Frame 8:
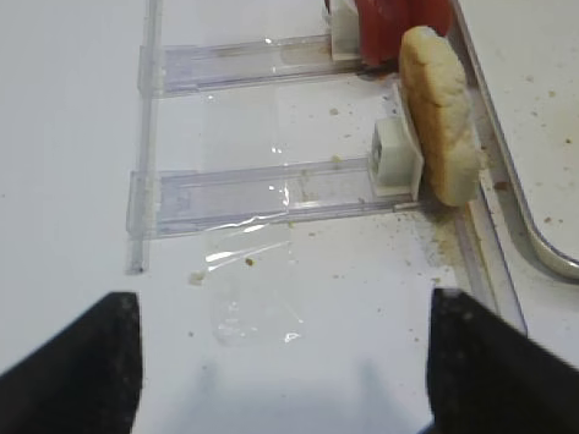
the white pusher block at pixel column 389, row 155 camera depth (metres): 0.291
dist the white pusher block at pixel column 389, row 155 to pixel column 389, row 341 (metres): 0.088
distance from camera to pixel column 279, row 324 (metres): 0.288
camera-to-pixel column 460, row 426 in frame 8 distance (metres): 0.104
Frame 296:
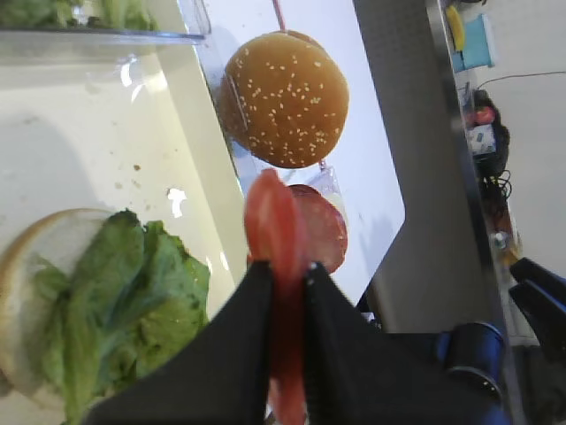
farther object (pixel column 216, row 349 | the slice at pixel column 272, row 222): slice at pixel column 272, row 222
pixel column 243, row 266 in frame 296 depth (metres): 0.303
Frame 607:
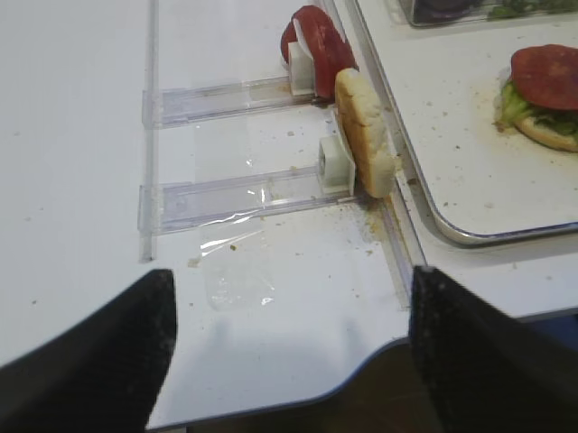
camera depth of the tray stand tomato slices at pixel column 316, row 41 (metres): 0.334
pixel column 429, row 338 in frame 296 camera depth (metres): 0.514
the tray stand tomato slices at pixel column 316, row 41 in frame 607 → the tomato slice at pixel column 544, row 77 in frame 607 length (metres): 0.172
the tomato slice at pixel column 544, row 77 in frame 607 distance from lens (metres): 0.333
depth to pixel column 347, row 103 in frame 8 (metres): 0.359
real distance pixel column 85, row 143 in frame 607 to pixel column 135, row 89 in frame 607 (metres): 0.068
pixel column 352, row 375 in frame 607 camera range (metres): 0.256
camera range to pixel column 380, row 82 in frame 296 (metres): 1.396
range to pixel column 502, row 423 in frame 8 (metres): 0.087
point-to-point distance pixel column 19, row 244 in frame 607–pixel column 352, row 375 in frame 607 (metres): 0.242
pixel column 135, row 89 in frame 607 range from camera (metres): 0.393
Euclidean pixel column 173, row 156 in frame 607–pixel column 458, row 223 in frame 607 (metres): 0.218
